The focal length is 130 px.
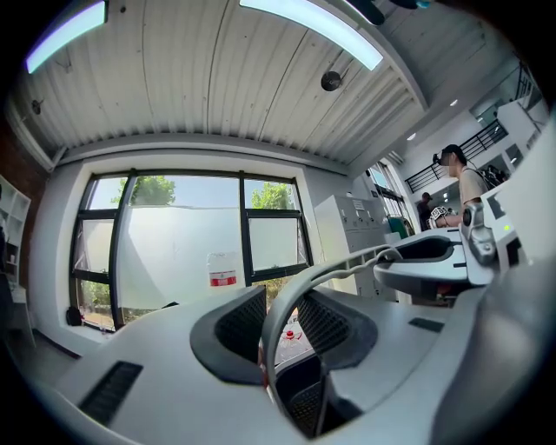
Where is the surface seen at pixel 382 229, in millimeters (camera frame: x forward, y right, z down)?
(1639, 1533, 144)

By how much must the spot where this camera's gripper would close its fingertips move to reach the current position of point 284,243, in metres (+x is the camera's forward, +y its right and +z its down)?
(1.723, 0.073, 0.282)

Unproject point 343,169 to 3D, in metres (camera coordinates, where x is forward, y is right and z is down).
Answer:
(2.392, 1.304, -1.014)

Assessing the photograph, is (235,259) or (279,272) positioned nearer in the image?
(235,259)

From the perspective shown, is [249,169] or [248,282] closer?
[248,282]

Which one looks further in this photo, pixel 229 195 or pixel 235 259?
pixel 229 195

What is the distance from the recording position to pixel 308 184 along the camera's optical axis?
1.96 metres

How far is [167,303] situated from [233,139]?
2.20 meters

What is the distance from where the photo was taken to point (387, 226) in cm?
174.3

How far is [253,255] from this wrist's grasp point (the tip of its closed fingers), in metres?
1.57

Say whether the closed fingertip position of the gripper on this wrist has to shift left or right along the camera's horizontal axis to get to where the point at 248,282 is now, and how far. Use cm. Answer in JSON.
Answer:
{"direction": "left", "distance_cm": 36.3}

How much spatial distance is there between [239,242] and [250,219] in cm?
35.4

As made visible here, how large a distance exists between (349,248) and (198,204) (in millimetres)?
1895

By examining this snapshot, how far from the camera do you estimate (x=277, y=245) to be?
177.9 cm

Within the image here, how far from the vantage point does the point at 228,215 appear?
1666 millimetres

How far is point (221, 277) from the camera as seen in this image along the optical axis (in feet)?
2.79

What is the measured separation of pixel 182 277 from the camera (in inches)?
48.12

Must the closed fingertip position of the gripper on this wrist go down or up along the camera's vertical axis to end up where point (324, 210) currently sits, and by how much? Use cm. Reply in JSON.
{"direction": "up", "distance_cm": 17.2}

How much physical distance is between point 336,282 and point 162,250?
2073mm

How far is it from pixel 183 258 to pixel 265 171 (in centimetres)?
166.3

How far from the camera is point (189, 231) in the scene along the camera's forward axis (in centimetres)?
142.2

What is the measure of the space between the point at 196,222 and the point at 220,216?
12.02 inches

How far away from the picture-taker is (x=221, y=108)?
117.7 cm

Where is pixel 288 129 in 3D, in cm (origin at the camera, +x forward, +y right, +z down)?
(163.3, 14.2, -128.9)

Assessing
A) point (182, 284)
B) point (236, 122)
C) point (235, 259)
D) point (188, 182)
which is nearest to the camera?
point (235, 259)

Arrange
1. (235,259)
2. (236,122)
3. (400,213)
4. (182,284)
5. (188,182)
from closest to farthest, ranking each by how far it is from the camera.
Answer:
(235,259), (182,284), (236,122), (188,182), (400,213)

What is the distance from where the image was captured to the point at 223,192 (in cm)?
175.6
